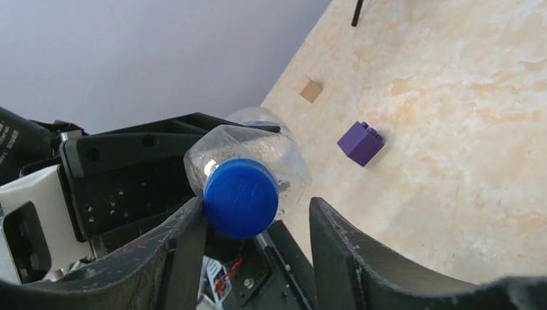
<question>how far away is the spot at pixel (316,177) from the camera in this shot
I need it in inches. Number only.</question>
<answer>20.0</answer>
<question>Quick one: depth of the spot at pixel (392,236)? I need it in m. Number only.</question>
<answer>0.372</answer>
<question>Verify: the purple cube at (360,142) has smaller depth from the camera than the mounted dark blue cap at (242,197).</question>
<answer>no</answer>
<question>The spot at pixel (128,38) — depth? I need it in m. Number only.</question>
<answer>0.670</answer>
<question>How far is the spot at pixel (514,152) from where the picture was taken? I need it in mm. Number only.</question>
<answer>315</answer>
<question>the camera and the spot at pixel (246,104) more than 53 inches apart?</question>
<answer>no</answer>
